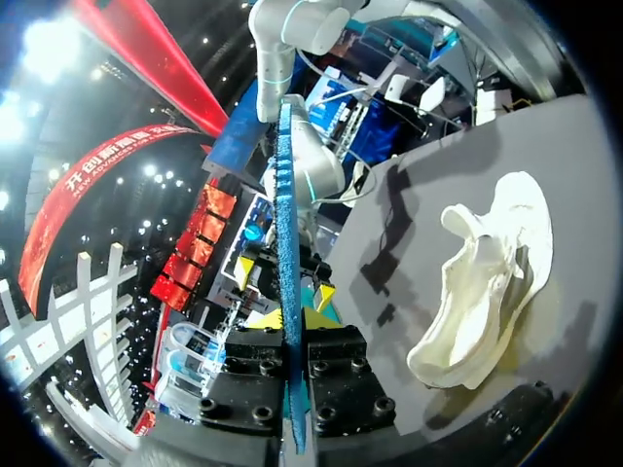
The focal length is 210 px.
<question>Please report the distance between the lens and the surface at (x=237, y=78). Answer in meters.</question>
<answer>4.402</answer>
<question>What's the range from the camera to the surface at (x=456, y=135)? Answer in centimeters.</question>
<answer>38.4</answer>
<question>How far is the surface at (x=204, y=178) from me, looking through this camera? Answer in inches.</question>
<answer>236.9</answer>
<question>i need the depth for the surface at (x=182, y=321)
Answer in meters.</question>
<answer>5.723</answer>
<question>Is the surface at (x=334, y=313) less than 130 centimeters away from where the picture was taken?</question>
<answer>yes</answer>
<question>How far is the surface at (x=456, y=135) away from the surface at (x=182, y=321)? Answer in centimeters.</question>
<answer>779.4</answer>
